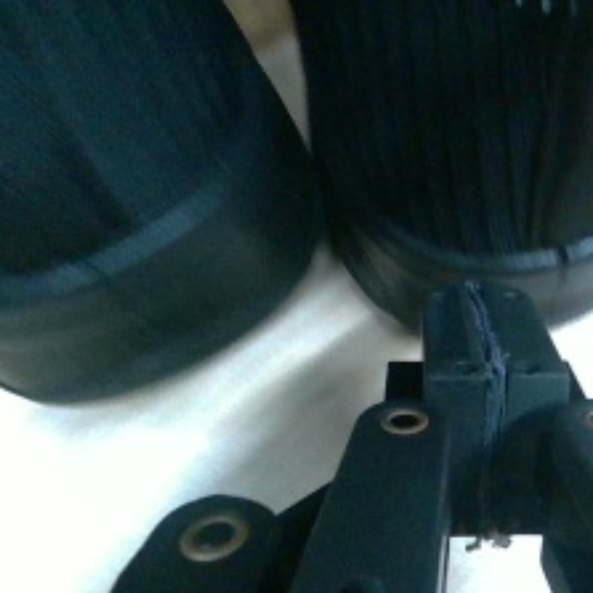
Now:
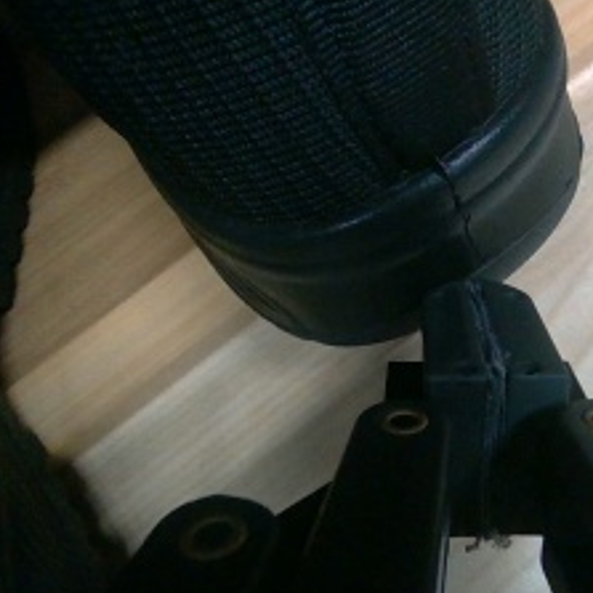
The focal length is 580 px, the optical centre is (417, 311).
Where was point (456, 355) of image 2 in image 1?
on the gripper
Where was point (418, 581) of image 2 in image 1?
on the gripper
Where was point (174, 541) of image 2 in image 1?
on the gripper
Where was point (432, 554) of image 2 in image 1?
on the gripper
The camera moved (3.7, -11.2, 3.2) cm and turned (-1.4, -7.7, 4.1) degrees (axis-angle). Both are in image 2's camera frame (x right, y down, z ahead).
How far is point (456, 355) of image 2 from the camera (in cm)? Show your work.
In image 1: it moves with the camera, so can't triangulate
Depth ≈ 8.1 cm
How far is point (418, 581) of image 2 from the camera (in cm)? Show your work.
In image 1: it moves with the camera, so can't triangulate
Depth ≈ 5.0 cm
